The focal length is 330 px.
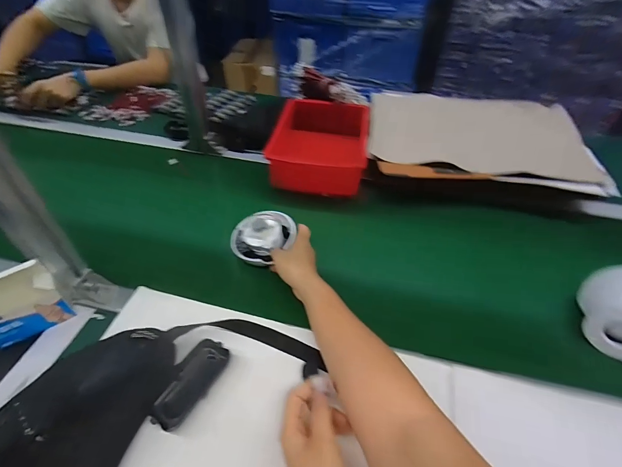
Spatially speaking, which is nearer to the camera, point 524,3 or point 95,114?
point 95,114

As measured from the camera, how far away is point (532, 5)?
5.150 ft

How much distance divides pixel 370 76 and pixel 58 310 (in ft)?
6.150

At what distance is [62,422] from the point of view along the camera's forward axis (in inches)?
13.78

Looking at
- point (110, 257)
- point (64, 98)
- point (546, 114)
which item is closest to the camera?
point (110, 257)

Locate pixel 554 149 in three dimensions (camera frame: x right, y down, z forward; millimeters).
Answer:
(564, -194, 777)

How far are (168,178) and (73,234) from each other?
0.208 meters

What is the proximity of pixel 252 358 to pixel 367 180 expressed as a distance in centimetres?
54.1

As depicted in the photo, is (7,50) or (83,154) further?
(7,50)

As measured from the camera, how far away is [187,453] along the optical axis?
0.385m

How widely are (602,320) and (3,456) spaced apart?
2.489 ft

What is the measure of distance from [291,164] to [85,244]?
39.6 centimetres

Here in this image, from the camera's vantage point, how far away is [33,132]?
1.486 ft

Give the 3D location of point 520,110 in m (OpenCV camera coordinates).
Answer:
(0.561, -0.330, 0.896)

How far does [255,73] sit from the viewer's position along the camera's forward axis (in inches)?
81.59

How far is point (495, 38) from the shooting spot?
1.719m

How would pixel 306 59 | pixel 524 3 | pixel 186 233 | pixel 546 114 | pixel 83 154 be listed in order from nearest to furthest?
1. pixel 83 154
2. pixel 186 233
3. pixel 546 114
4. pixel 524 3
5. pixel 306 59

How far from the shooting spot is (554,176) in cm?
71.9

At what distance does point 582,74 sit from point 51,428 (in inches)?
98.66

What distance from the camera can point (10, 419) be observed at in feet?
1.241

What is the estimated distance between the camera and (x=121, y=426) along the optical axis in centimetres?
38.2

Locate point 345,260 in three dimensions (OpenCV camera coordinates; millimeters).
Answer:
(93, 71, 895)

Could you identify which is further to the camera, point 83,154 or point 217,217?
point 217,217
